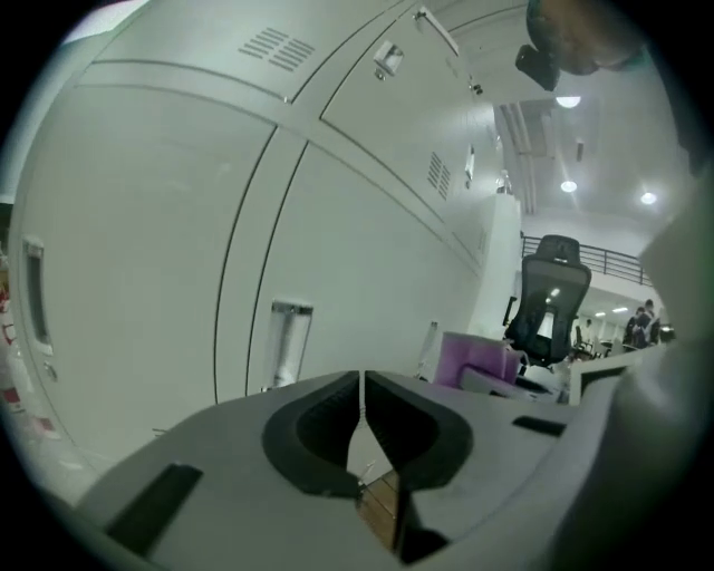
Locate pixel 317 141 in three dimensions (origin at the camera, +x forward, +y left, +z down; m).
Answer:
(0.133, 0.041, -0.145)

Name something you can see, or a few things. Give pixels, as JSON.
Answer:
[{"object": "locker doors", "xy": [167, 245]}]

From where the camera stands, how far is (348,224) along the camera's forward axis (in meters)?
0.175

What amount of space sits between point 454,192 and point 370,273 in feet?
0.871

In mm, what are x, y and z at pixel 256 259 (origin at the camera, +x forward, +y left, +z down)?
(131, 88, -24)

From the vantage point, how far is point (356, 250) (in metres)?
0.188

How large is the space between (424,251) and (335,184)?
176 mm

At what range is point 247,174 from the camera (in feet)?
0.360

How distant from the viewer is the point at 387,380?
0.086 m

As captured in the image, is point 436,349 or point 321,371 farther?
point 436,349

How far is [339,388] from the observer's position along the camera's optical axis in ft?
0.263

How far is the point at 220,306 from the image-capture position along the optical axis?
121 mm

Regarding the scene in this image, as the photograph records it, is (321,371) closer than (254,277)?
No

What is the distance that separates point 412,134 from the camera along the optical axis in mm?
196

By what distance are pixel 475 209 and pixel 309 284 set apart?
46.1cm

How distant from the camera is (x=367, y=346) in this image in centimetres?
23.4

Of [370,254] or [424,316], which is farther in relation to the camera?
[424,316]

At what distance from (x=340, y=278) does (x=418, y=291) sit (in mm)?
154
